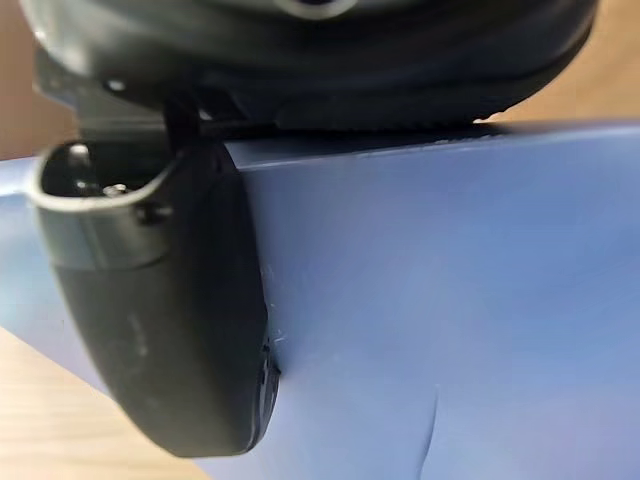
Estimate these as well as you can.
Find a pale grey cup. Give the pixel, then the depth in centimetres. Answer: I don't see the pale grey cup anywhere in the frame.
the blue cover at pixel (x=450, y=301) vs point (x=453, y=447), which is further away Answer: Point (x=453, y=447).
